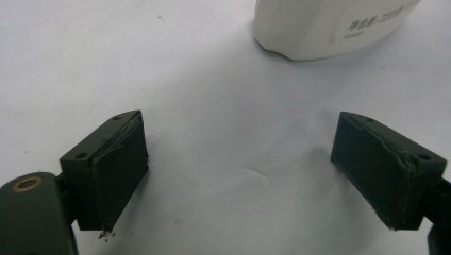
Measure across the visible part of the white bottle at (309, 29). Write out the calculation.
Actual span ~ 7.7 cm
Endpoints: (253, 29), (393, 29)
Span in pixels = 393 - 253 = 140 px
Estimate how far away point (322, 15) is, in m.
0.098
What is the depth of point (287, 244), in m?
0.091
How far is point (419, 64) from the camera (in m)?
0.127
